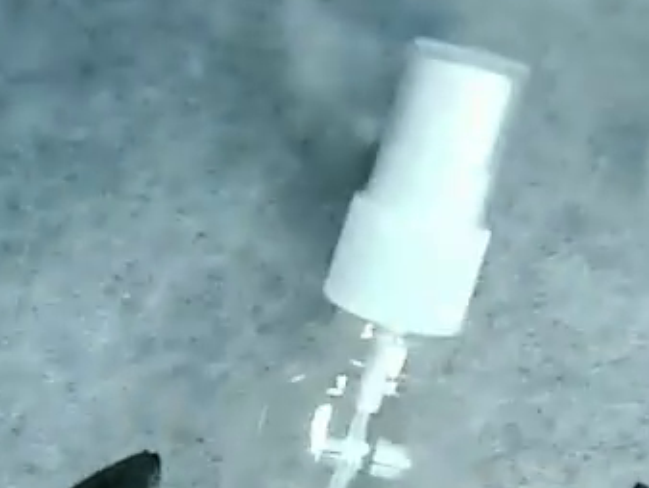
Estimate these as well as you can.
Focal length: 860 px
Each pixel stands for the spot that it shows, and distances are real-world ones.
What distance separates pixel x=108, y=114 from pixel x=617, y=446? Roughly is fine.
4 inches
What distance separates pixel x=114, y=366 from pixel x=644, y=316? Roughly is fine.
4 inches
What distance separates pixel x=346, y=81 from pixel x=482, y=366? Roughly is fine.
2 inches
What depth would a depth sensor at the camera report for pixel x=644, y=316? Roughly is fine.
6 inches
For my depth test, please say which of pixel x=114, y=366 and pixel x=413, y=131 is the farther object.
Pixel x=114, y=366
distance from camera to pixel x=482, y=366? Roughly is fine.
6 inches
